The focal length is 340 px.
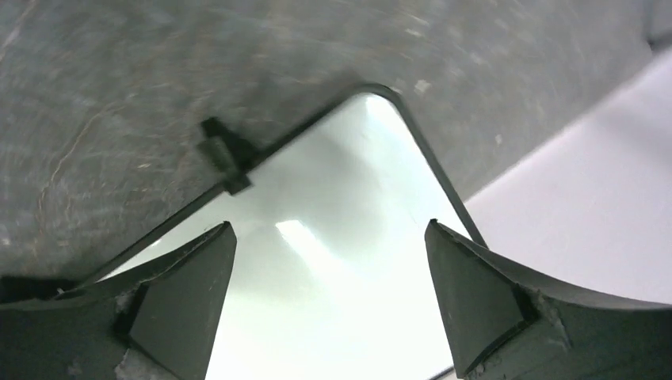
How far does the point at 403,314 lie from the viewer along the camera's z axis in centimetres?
23.0

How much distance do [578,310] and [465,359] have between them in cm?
5.6

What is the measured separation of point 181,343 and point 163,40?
112mm

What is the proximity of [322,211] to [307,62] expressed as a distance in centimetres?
8.2

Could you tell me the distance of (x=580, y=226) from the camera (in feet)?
1.590

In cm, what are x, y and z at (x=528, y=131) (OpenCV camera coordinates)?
(24.3, -7.4, 42.4)

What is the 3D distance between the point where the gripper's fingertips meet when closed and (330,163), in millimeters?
51

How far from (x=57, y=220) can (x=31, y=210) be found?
1.5cm

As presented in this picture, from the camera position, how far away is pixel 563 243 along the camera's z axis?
0.492 metres

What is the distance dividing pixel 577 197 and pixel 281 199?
48.3 cm

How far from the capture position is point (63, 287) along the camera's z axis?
0.748 ft

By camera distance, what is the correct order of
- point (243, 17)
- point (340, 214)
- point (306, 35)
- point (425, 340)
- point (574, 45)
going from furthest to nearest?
point (574, 45) → point (425, 340) → point (340, 214) → point (306, 35) → point (243, 17)

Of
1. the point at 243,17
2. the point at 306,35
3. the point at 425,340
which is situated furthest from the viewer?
the point at 425,340

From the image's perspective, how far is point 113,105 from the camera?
145 mm

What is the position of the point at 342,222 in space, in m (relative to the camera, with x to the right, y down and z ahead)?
(0.005, 0.018, 0.202)

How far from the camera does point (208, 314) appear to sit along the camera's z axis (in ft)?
0.384

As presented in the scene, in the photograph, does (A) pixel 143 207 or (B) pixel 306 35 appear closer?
(B) pixel 306 35

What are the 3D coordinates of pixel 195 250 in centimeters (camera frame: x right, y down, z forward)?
(-4.3, 1.8, 10.6)

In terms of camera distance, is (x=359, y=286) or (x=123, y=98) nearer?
(x=123, y=98)

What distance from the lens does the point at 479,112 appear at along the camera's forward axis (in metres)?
0.315

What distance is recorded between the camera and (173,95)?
0.507ft

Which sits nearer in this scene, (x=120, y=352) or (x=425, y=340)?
(x=120, y=352)

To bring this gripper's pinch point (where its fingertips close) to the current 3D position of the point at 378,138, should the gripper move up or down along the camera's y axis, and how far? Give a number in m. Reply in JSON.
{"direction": "up", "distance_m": 0.045}

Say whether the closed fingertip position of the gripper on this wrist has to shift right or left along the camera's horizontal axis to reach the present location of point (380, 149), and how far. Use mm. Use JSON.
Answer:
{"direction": "right", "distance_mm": 27}

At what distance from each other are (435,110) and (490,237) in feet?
1.122

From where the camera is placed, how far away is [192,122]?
17.1cm

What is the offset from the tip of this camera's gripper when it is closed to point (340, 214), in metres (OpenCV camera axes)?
(0.005, -0.003, 0.051)
